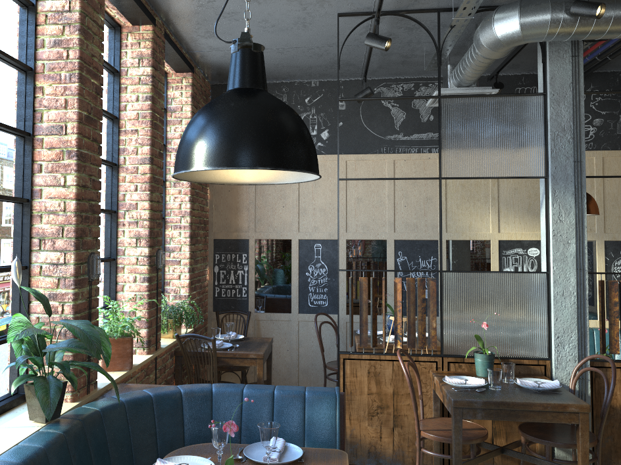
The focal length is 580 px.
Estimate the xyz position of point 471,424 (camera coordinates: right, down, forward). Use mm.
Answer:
(1034, 1243, 3930)

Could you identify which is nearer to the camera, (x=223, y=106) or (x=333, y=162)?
(x=223, y=106)

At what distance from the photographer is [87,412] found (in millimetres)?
2691

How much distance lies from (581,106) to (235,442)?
3.19m

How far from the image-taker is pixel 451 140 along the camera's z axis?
4274 mm

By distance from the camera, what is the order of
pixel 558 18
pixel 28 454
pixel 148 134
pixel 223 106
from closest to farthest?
pixel 223 106
pixel 28 454
pixel 558 18
pixel 148 134

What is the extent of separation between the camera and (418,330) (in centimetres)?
425

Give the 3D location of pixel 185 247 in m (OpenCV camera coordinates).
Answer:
(-1.15, 0.14, 5.27)

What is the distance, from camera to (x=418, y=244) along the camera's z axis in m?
6.00

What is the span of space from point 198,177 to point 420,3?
106 inches

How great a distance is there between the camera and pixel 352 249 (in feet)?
19.8

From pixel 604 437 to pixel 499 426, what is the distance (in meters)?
0.67

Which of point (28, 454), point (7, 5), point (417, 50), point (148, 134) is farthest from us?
point (417, 50)

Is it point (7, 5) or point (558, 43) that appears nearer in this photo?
point (7, 5)

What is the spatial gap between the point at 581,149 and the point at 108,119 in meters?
3.30

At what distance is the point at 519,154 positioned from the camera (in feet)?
14.0

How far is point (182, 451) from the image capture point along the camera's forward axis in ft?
8.78

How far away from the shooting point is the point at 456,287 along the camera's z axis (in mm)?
4262

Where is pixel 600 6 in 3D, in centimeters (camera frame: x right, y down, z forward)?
(167, -131, 350)

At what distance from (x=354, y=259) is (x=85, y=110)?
3.62 metres

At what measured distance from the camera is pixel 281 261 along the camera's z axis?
19.8ft

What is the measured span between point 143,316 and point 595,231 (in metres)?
4.41

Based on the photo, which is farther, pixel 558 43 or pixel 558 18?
pixel 558 43
